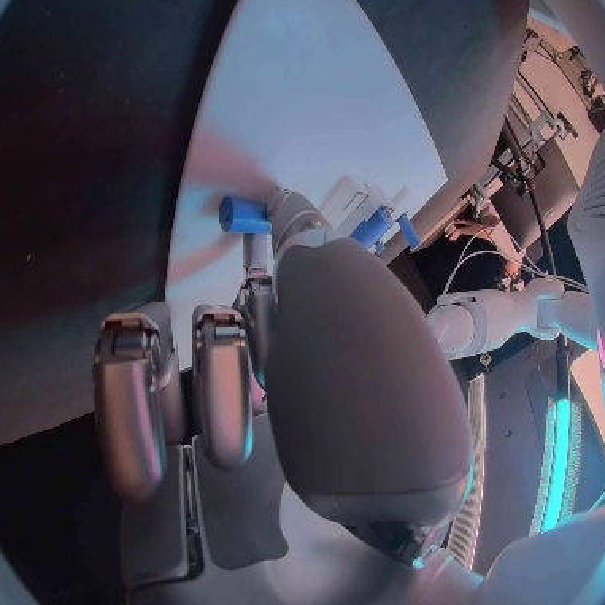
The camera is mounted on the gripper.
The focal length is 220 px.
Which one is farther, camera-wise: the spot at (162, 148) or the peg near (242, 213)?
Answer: The peg near (242, 213).
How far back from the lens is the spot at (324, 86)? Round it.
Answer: 7 cm.
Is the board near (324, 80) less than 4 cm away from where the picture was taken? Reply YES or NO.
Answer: NO.
